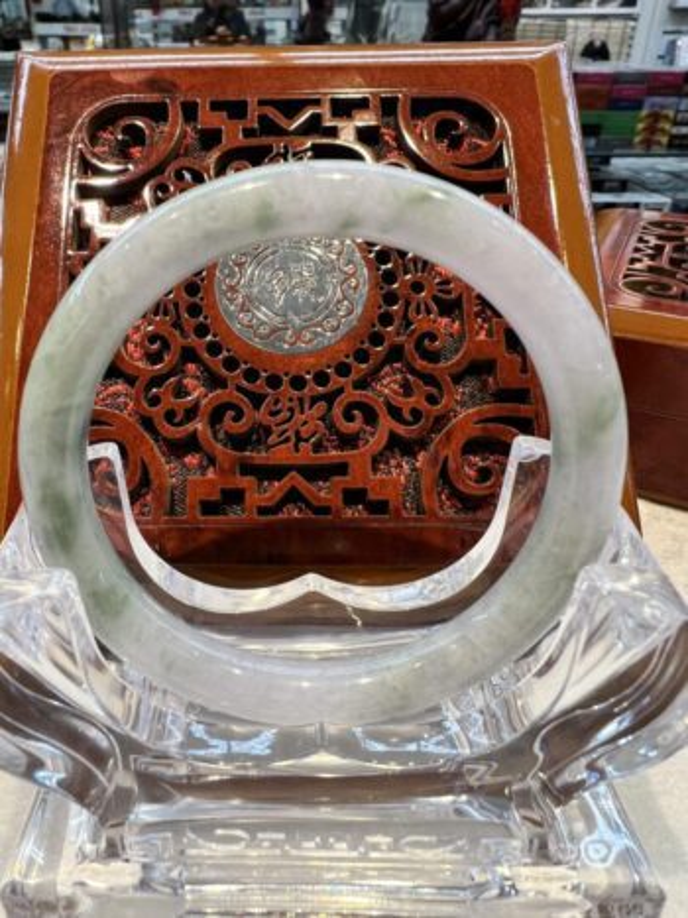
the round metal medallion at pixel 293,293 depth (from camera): 21.8 cm.
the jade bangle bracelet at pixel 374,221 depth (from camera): 16.0 cm.
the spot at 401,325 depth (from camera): 22.1 cm.
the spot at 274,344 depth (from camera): 21.9 cm.
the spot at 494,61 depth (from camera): 22.3 cm.
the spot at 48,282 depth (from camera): 21.6 cm.
